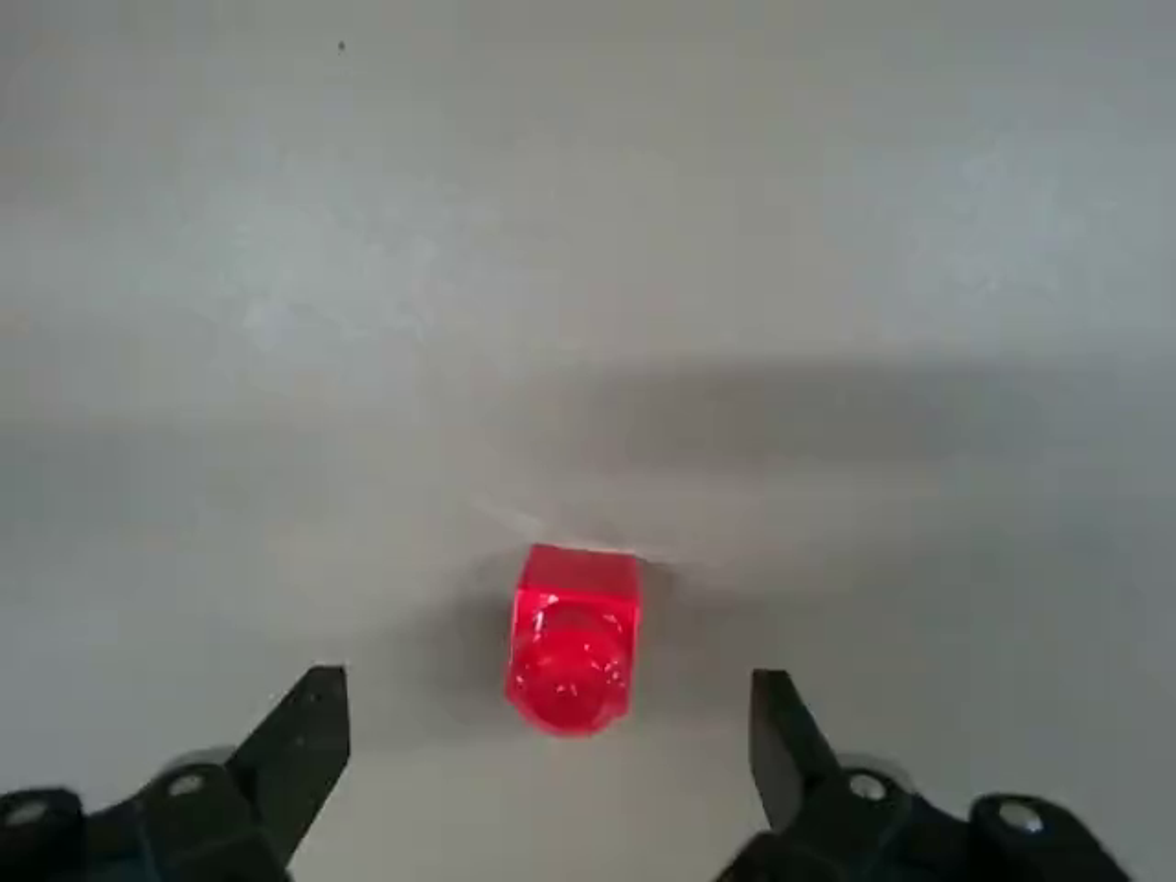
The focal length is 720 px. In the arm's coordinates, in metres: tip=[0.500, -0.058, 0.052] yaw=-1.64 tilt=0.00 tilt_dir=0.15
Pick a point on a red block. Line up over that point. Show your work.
Red block: at (576, 636)
Where the gripper would land: (554, 673)
Offset right in the image ≈ 0.005 m
Offset up in the image ≈ 0.007 m
Image right, in the arm's axes = (cos(yaw), sin(yaw)) = (cos(-1.64), sin(-1.64)) = (-0.069, -0.998)
Image up, in the arm's axes = (-sin(yaw), cos(yaw)) = (0.998, -0.069)
Move = offset right × image right + offset up × image up = 0.005 × (-0.069, -0.998) + 0.007 × (0.998, -0.069) = (0.007, -0.005) m
Target = tip + move = (0.500, -0.058) + (0.007, -0.005) = (0.507, -0.063) m
Distance to move = √(0.007² + (-0.005)²) = 0.009 m
Lined up before the move (within 0.02 m)? 0.009 < 0.02, so yes
